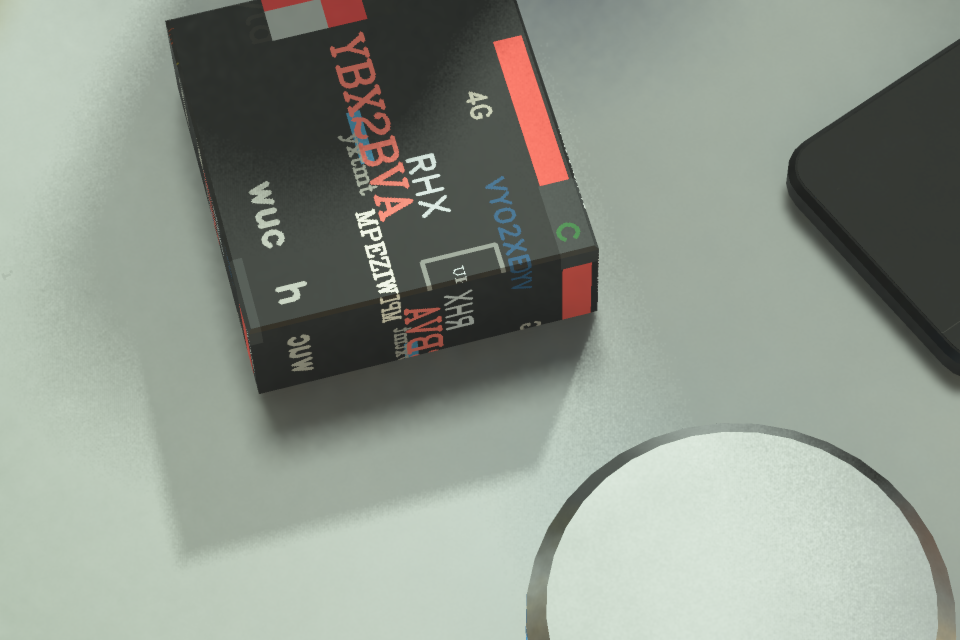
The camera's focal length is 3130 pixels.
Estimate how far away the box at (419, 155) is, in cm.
67.7
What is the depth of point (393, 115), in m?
0.680
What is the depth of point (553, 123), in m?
0.678
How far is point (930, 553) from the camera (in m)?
0.622
